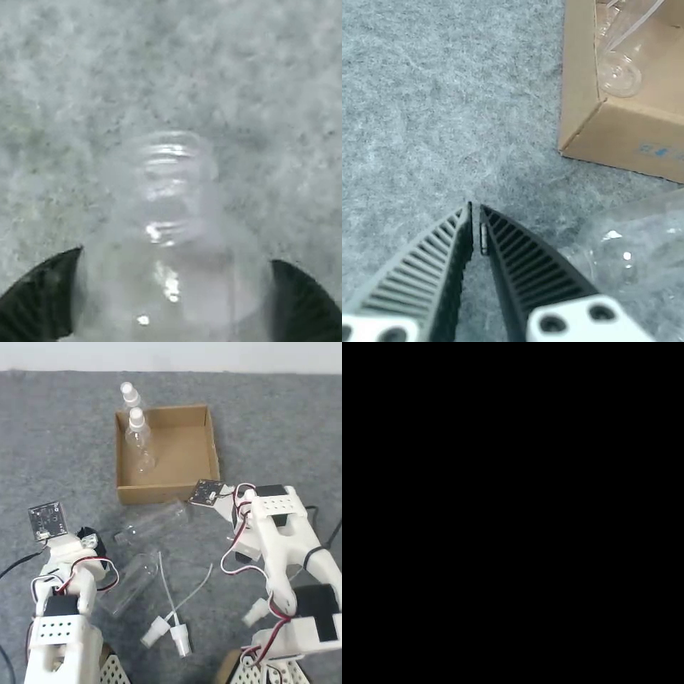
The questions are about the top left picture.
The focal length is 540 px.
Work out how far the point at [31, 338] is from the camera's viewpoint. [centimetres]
10.2

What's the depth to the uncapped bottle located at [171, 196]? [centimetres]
11.7

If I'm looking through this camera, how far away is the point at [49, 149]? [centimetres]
12.3

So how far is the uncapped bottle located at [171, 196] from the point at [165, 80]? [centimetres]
2.5

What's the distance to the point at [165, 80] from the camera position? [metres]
0.115

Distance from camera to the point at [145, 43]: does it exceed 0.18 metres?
no

